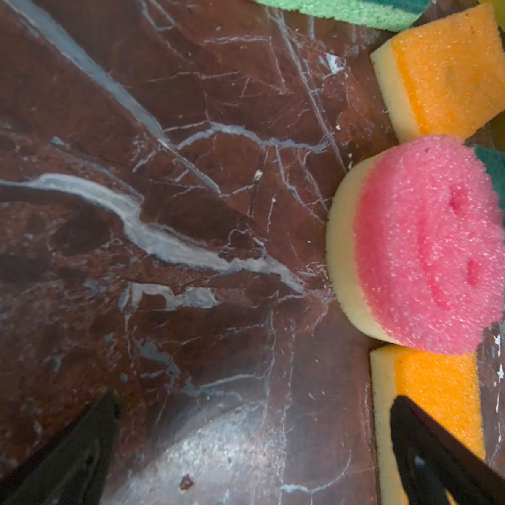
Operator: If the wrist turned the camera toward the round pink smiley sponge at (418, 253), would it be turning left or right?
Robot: right
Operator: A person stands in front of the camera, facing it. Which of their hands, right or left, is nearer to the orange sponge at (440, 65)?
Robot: left
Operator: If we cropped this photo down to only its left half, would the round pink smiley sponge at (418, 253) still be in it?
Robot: no
